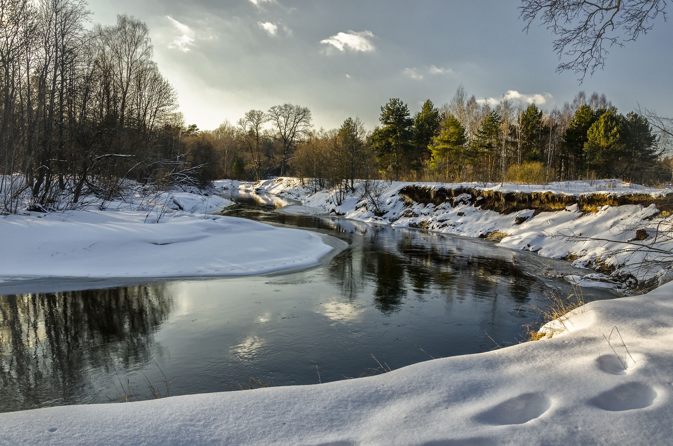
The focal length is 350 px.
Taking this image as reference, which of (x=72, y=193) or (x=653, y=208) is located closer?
(x=653, y=208)

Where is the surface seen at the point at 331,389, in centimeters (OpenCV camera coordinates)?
(-4, 125, 265)

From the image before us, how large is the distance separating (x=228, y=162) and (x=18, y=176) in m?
61.9

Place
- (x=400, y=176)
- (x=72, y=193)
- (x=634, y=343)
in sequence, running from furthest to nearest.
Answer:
(x=400, y=176)
(x=72, y=193)
(x=634, y=343)

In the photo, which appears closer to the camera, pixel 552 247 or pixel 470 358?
pixel 470 358

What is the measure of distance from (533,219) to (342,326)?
1293 centimetres

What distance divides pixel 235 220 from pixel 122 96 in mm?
16753

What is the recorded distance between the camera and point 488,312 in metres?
7.14

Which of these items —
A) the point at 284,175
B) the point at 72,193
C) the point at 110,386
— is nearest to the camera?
the point at 110,386

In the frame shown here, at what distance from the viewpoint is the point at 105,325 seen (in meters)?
5.94

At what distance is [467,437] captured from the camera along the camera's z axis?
1.97m

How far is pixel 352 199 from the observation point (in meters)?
29.6

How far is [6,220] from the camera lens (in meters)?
9.27

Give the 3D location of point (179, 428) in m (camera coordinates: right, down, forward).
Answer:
(-0.94, 1.23, 2.11)

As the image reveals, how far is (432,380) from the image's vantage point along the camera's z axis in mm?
2697

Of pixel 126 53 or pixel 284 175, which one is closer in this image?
pixel 126 53

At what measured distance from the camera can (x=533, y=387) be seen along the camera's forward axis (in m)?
2.51

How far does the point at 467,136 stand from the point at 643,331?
124ft

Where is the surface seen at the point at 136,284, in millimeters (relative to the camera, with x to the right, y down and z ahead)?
(-4689, 1447, 8273)

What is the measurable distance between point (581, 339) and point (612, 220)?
11.6 meters

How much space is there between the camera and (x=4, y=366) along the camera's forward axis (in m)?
4.49

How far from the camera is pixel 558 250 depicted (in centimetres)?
1244

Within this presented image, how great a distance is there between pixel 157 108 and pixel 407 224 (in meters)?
21.5
